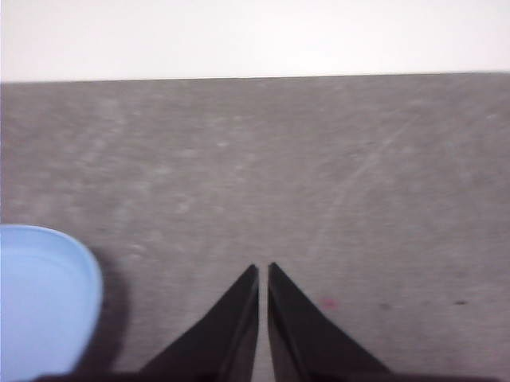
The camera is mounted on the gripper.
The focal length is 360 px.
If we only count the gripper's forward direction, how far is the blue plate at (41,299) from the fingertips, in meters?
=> 0.108 m
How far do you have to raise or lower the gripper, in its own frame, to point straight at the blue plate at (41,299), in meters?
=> Down 0.094 m
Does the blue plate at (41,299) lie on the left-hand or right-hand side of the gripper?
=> Left
